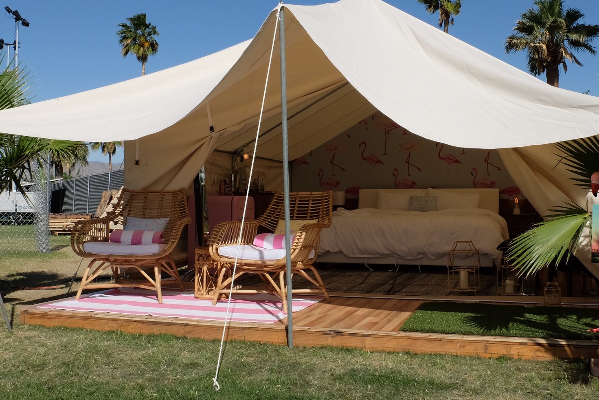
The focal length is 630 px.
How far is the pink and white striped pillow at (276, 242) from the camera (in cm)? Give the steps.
Opposite edges: (253, 240), (292, 242)
Actual size ≈ 31.6 cm
Size in pixels = √((292 - 253)² + (242 - 240)²) = 39 px
Depth = focal length × actual size / size in pixels = 630 × 31.6 / 39 = 510.5 cm
